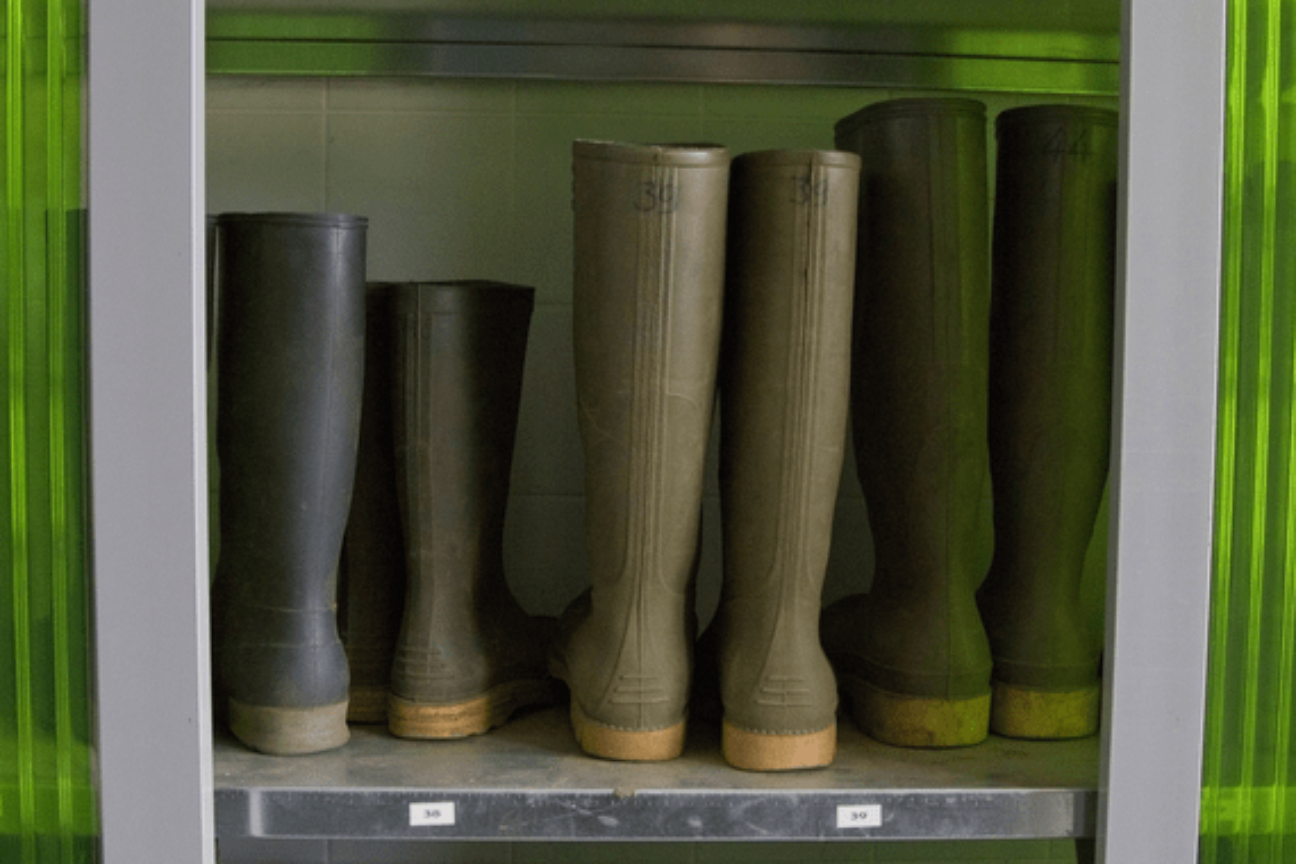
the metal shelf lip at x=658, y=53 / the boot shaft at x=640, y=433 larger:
the metal shelf lip
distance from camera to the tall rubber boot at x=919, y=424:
45.9 inches
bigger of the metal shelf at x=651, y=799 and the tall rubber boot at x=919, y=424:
the metal shelf
